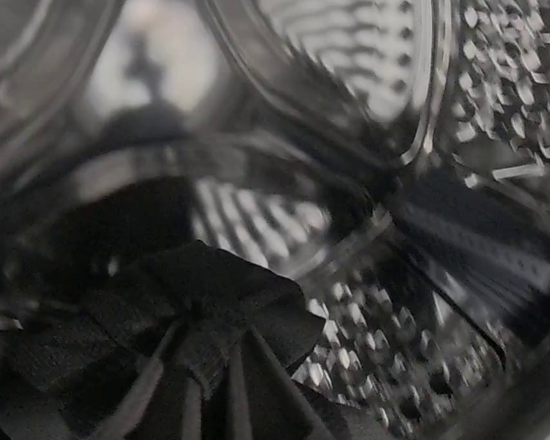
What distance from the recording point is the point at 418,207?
0.27 meters

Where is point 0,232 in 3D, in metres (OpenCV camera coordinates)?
(-0.196, 0.019, 0.195)

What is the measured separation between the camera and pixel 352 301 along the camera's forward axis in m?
0.31

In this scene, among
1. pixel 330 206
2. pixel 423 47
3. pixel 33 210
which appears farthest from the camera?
pixel 330 206

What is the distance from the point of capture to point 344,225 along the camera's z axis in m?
0.33

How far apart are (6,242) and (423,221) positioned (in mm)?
313

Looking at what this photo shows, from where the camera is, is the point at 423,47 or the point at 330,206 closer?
the point at 423,47

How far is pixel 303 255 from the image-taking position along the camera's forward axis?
1.089 ft

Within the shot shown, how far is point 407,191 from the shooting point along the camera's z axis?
290 millimetres

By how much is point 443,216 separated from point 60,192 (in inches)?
10.73

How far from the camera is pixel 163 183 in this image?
0.22m

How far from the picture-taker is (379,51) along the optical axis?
0.23 meters

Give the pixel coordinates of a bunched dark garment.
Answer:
(105,346)

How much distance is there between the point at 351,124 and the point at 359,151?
0.03 meters

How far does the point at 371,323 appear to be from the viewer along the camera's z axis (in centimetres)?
29.8

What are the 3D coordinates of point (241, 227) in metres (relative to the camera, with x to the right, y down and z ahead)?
(-0.027, 0.006, 0.277)

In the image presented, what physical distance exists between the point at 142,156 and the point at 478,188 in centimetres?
25.1

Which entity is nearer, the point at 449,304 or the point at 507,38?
the point at 507,38
